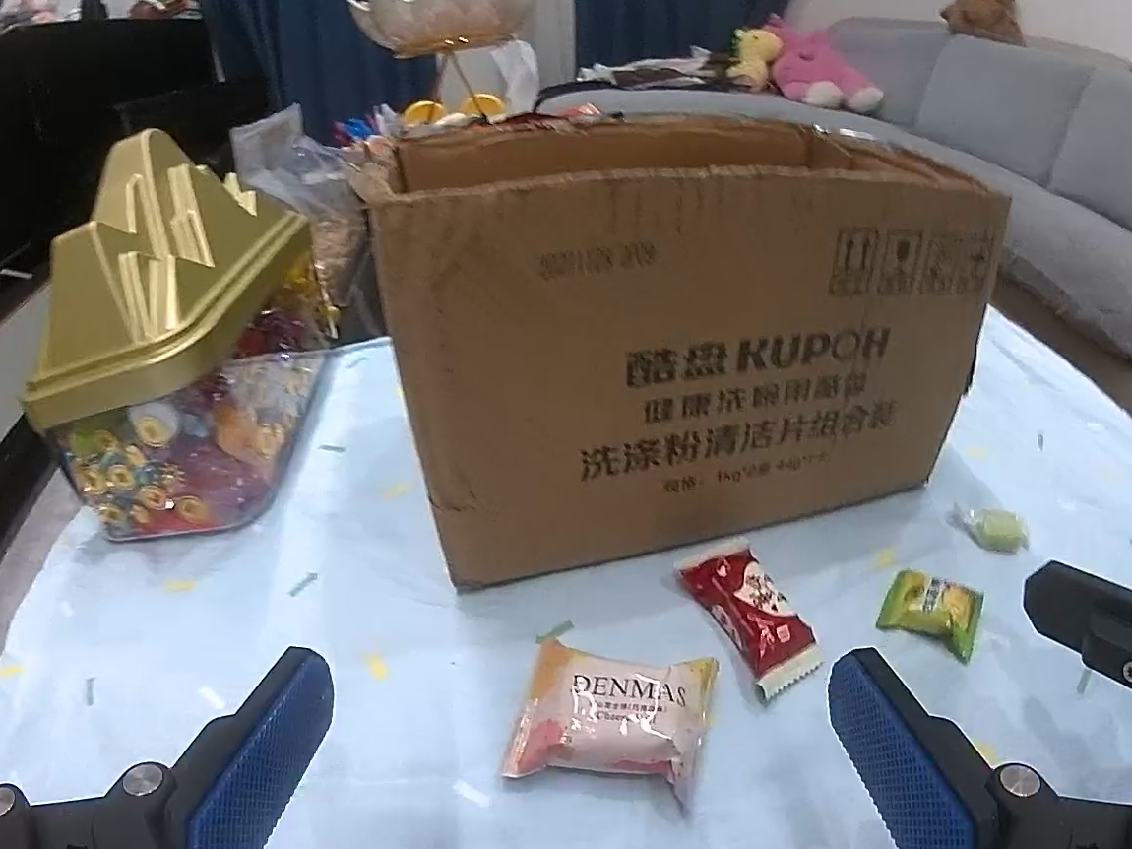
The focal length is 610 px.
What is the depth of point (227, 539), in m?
0.259
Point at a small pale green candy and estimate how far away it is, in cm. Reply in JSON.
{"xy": [997, 528], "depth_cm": 23.4}
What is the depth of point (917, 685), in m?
0.189
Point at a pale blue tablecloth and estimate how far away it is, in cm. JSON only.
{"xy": [391, 797], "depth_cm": 16.9}
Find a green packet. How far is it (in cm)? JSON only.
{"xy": [932, 602], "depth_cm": 20.2}
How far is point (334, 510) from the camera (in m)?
0.273
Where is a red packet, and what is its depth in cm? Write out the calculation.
Pixel: (752, 602)
Edge pixels: (725, 634), (782, 594)
Apparent size = sqrt((782 - 725)^2 + (634 - 594)^2) = 70 px
Real size ≈ 2.4 cm
Depth = focal length * real size / apparent size = 610 * 2.4 / 70 = 20.9 cm
